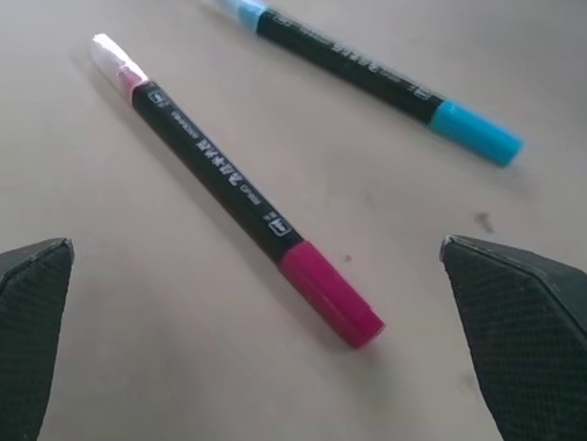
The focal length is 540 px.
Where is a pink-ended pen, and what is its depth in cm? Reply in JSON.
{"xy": [235, 190], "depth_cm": 15.5}
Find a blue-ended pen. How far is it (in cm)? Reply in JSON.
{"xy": [363, 71], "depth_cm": 20.3}
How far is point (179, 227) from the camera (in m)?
0.154
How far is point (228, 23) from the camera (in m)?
0.221
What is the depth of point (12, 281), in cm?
7.5
